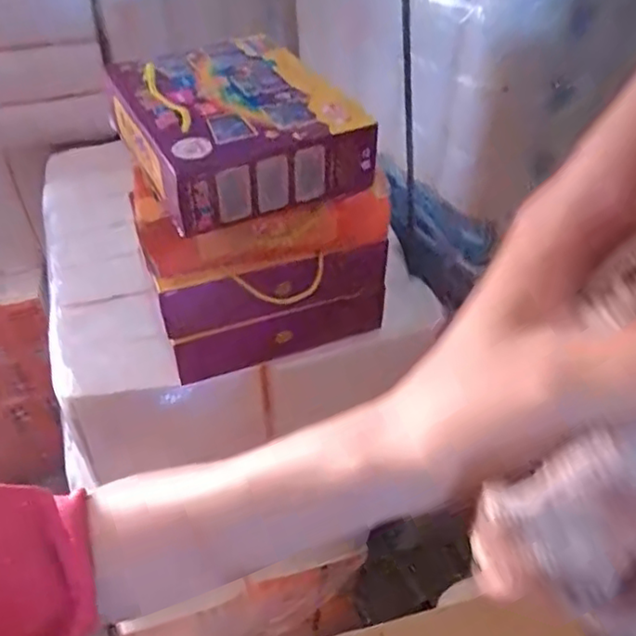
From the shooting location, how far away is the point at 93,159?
1198 millimetres

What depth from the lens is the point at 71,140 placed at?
119.5cm

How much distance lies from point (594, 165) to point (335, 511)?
12.1 centimetres

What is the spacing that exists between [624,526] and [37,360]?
1.33 meters

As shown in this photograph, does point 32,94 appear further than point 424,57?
Yes

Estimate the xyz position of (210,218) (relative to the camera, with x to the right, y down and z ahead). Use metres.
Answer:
(-0.097, -0.089, 0.578)

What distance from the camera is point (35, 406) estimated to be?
1349 mm

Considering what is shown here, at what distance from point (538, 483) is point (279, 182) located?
47.4cm

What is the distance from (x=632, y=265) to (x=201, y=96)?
0.56 m

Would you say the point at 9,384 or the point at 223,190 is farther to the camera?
the point at 9,384

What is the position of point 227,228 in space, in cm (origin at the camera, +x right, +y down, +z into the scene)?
(-8.4, -8.3, 60.1)

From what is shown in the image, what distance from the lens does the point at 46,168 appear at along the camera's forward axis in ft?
3.90

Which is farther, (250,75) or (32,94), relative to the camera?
(32,94)

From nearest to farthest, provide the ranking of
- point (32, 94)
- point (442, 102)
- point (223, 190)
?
point (223, 190) < point (442, 102) < point (32, 94)

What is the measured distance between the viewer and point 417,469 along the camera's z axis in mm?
176

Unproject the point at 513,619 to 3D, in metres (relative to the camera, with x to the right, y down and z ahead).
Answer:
(0.179, 0.276, 0.601)

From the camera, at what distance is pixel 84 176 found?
118.2 centimetres

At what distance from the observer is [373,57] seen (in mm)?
928

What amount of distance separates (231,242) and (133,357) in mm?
224

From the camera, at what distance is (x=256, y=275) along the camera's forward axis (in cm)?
67.3

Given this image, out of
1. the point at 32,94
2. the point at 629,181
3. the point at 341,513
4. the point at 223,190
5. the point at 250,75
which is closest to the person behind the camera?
the point at 629,181

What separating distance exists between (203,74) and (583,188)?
566mm

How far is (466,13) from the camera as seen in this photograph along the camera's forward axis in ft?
2.49
